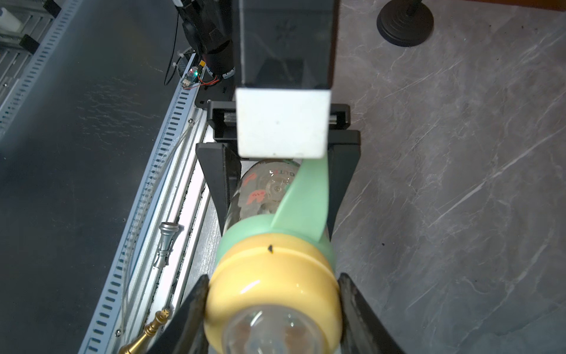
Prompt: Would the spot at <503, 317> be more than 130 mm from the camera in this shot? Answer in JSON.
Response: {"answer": true}

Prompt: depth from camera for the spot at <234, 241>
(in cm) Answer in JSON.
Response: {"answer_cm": 8.9}

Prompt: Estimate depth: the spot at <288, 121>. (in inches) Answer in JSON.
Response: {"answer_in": 2.5}

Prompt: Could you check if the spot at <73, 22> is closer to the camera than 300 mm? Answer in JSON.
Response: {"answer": false}

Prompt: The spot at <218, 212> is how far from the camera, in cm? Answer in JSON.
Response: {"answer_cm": 14.2}

